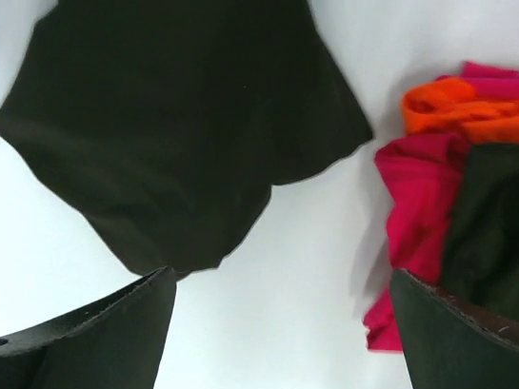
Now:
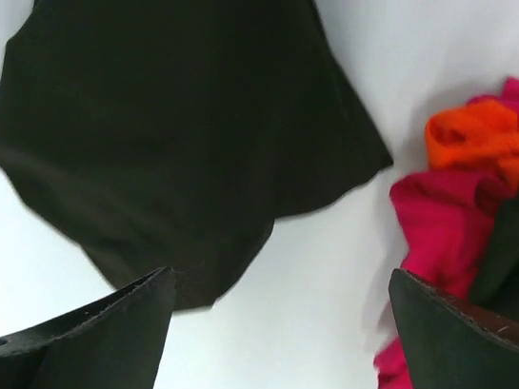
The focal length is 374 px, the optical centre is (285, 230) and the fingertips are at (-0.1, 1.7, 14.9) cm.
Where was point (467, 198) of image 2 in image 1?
[439, 155]
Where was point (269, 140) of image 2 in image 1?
[269, 110]
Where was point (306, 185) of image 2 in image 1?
[301, 152]
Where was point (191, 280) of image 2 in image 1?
[200, 241]
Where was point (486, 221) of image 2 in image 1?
[456, 174]
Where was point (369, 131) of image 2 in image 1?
[353, 103]
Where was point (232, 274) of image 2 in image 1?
[237, 234]
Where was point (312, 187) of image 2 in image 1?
[306, 154]
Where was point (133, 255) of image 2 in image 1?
[144, 219]
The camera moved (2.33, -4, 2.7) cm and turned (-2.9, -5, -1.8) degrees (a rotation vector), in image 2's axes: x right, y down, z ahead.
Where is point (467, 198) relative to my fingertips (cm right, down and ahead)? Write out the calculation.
Same point in image 1: (439, 155)
Lens distortion: small
With the camera's turn undone = (439, 155) rotated by (2.9, 5, 1.8) degrees = (484, 137)
Disparity in y = 137 - 198 = -61 px
Pixels from centre = 137 - 230 = -93 px
Depth = (focal length · move down - pixels from centre · move ahead) / disparity = (374 · (-4) - (-93) · 2.7) / (-61) = (-1496 - (-251.1)) / (-61) = -1244.9 / (-61) = 20.4 cm
Right of the camera = (x - centre x) · depth / focal length = (467 - 285) · 20.4 / 374 = 9.9 cm
Down from the camera = (y - centre y) · depth / focal length = (198 - 230) · 20.4 / 374 = -1.7 cm
Offset = (right, down, depth) - fingertips = (9.9, -1.7, 20.4) - (-0.1, 1.7, 14.9) = (10.0, -3.4, 5.5) cm
Is that point where the fingertips would close? no
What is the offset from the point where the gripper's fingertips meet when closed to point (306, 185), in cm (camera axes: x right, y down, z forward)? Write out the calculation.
Same point in image 1: (301, 152)
Lens distortion: small
With the camera's turn undone = (301, 152) rotated by (2.9, 5, 1.8) degrees = (337, 132)
Disparity in y = 132 - 185 = -53 px
Pixels from centre = 132 - 230 = -98 px
Depth = (focal length · move down - pixels from centre · move ahead) / disparity = (374 · (-4) - (-98) · 2.7) / (-53) = (-1496 - (-264.6)) / (-53) = -1231.4 / (-53) = 23.2 cm
Right of the camera = (x - centre x) · depth / focal length = (306 - 285) · 23.2 / 374 = 1.3 cm
Down from the camera = (y - centre y) · depth / focal length = (185 - 230) · 23.2 / 374 = -2.8 cm
Offset = (right, down, depth) - fingertips = (1.3, -2.8, 23.2) - (-0.1, 1.7, 14.9) = (1.4, -4.5, 8.3) cm
Is that point where the fingertips would close? no
